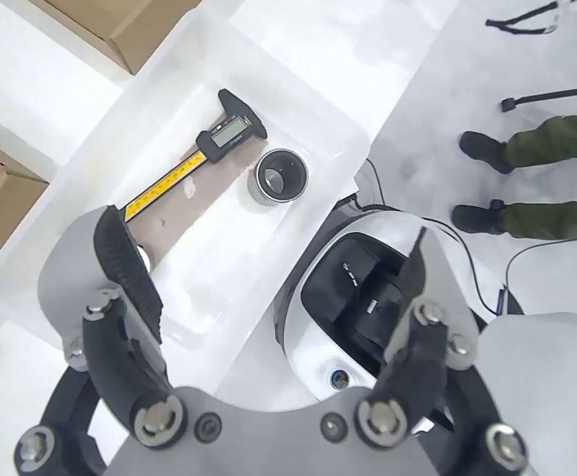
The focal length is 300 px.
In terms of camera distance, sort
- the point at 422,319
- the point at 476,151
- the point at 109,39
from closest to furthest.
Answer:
the point at 422,319 → the point at 109,39 → the point at 476,151

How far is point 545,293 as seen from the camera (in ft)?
4.322

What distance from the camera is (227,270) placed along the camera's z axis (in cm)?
34.0

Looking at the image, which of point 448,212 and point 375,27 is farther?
point 448,212

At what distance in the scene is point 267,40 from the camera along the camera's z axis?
340mm

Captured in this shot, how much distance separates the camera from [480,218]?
116.9cm

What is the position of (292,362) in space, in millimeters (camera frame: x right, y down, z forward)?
(11, 331, 806)

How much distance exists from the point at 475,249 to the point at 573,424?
108.6cm

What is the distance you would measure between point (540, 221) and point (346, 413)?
4.094 ft

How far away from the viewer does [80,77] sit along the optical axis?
0.299 meters

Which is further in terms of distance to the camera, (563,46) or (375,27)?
(563,46)

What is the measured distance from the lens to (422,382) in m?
0.074

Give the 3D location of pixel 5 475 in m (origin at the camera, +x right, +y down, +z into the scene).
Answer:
(-0.313, 0.265, 0.297)

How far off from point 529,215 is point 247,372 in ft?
3.759

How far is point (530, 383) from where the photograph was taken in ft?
1.130

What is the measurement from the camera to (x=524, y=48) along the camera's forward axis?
1288mm

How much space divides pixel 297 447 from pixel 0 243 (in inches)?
13.67
